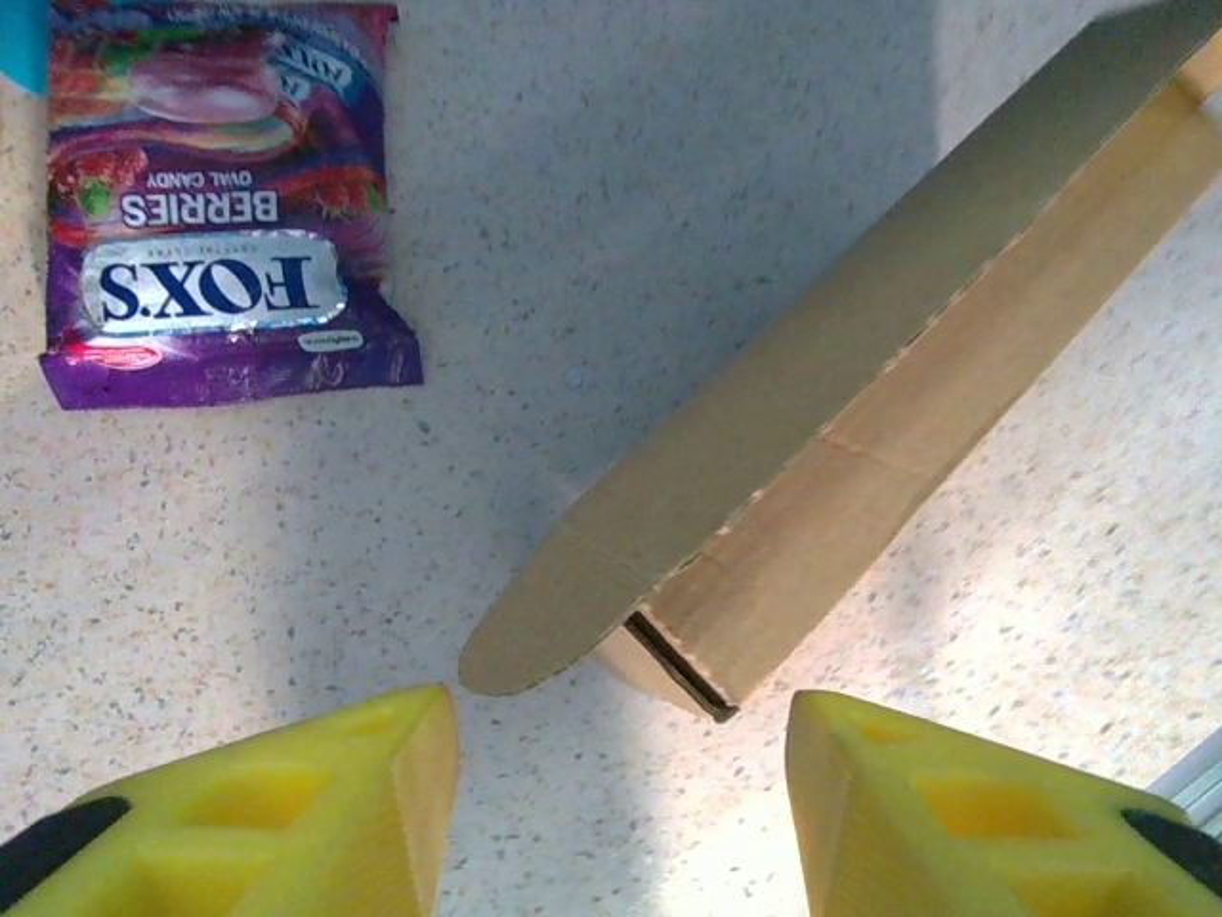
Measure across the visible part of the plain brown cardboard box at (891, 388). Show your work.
Actual size: about 5.0 cm
Opposite edges: (800, 300), (962, 457)
Size in the image = sqrt((962 - 800)^2 + (457 - 300)^2) = 226 px
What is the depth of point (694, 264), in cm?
31.9
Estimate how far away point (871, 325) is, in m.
0.14
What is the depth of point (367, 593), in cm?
29.3
